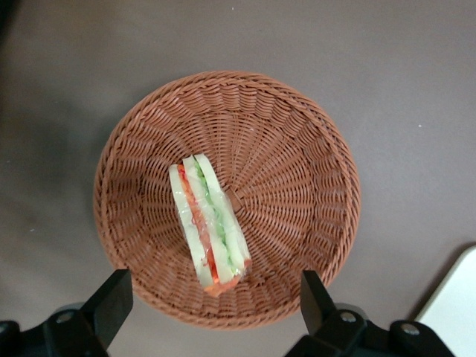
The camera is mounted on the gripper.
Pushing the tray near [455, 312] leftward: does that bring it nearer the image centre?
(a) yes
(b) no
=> (a) yes
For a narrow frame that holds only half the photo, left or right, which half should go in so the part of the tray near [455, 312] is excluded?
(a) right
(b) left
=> (b) left
